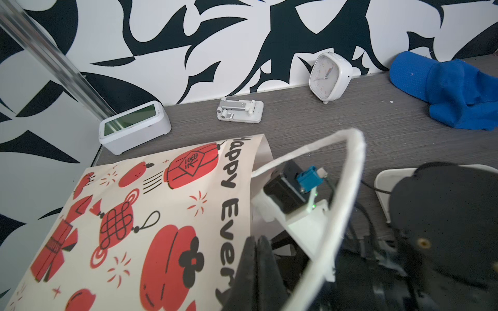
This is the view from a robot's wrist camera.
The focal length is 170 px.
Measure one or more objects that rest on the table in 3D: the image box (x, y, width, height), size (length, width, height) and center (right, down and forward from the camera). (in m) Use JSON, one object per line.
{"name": "white plastic holder", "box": [217, 97, 47, 26], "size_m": [0.111, 0.054, 0.029], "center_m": [-0.023, -0.101, 0.426]}

